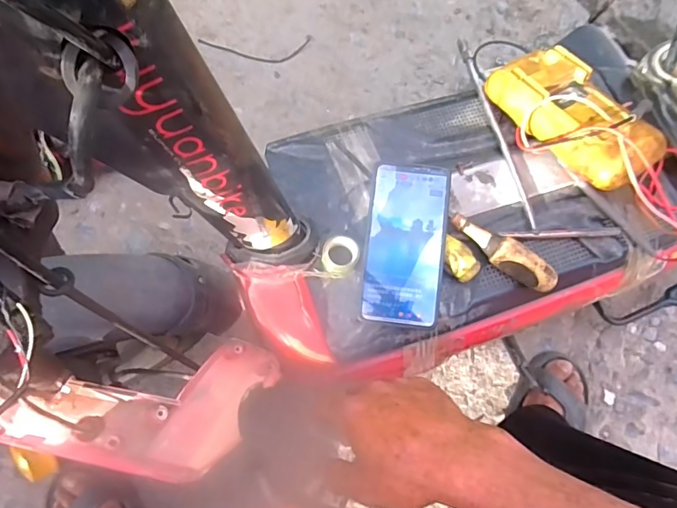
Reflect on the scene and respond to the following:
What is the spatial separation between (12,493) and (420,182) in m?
0.772

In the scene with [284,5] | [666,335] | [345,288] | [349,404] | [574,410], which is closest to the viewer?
[349,404]

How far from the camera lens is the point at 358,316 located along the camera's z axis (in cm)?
45.7

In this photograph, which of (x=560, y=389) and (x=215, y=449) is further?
(x=560, y=389)

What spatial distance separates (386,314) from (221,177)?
21.9 cm

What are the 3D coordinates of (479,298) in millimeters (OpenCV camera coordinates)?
(142, 45, 474)

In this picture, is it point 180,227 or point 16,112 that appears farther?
point 180,227

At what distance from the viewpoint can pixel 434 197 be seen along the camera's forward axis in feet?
1.520

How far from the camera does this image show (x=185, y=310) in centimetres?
50.7

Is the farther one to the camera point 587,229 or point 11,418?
point 587,229

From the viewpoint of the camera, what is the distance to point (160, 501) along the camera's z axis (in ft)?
2.325

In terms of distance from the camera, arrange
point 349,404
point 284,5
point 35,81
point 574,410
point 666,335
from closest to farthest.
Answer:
point 35,81 → point 349,404 → point 574,410 → point 666,335 → point 284,5

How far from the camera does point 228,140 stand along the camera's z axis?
27.5cm

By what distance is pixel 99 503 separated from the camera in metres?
0.674

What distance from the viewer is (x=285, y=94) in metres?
0.995

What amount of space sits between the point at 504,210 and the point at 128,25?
41.8 cm

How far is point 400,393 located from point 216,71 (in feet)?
2.876

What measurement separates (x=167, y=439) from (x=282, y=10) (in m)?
0.975

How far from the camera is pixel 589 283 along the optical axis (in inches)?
20.16

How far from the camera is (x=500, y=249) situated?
1.516ft

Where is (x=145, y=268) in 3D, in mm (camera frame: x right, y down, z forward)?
(-197, 15, 480)

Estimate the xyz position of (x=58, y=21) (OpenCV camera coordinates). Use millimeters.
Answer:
(-95, -79, 159)

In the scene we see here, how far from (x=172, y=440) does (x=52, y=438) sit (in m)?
0.100
